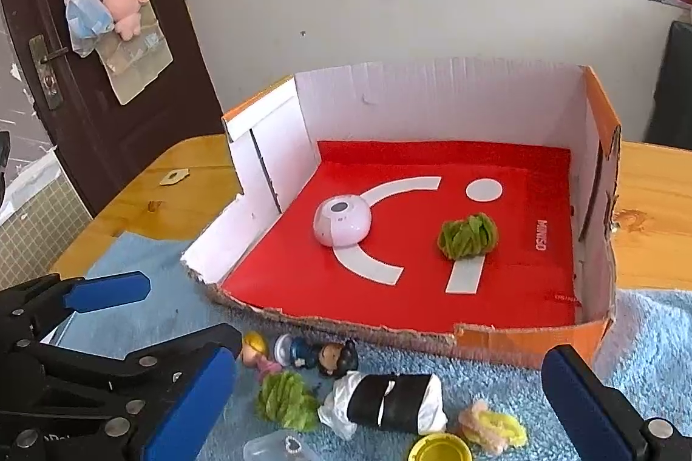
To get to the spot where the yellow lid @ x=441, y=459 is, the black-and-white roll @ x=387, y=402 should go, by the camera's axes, 1.0 inches right, 1.1 inches down and 0.6 inches back.
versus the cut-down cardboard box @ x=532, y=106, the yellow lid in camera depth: closer
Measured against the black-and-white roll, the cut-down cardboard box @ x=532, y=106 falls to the right in the image.
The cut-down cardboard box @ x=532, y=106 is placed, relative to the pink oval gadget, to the right in this shot.
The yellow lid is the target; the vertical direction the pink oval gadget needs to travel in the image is down.
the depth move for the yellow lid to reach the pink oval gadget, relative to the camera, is farther
